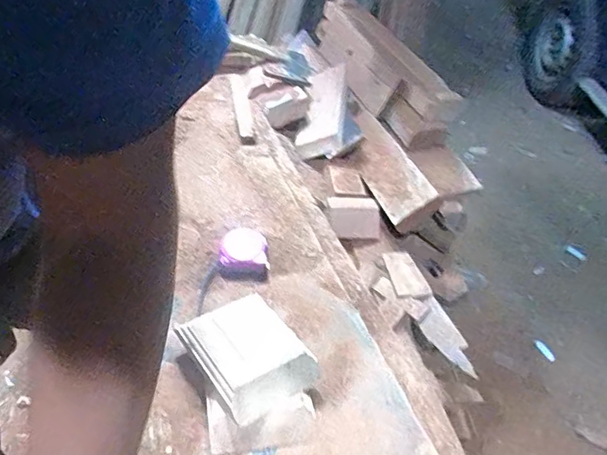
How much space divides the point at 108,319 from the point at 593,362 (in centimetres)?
177.7

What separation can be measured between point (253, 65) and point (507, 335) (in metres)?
1.244

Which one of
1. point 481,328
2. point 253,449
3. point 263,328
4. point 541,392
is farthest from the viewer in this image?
point 481,328

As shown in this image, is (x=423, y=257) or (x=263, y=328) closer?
(x=263, y=328)

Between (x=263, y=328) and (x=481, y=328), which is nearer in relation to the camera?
(x=263, y=328)

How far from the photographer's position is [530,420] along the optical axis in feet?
4.964

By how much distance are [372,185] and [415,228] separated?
6.94 inches

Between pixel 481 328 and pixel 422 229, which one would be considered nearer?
pixel 422 229

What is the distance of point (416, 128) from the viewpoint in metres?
1.178

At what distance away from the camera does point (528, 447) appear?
1.452 m

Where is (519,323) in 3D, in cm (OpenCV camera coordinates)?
(75.9, 33.8, 177.9)

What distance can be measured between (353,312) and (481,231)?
1.655 metres

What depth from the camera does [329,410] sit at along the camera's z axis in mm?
542

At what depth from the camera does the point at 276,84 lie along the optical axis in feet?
3.920

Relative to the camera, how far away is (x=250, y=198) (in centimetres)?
86.7

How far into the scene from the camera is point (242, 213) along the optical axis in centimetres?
82.7

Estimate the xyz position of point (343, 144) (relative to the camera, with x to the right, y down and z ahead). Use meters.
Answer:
(0.092, -0.192, 1.141)

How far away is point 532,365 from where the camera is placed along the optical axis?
1655mm

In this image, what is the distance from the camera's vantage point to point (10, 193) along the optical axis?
0.436 m

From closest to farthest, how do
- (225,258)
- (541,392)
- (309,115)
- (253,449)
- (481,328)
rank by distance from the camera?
(253,449) → (225,258) → (309,115) → (541,392) → (481,328)

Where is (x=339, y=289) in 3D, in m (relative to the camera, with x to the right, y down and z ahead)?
(0.050, 0.088, 0.699)

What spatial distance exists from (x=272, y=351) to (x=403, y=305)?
0.485 meters

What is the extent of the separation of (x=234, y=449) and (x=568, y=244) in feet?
6.500
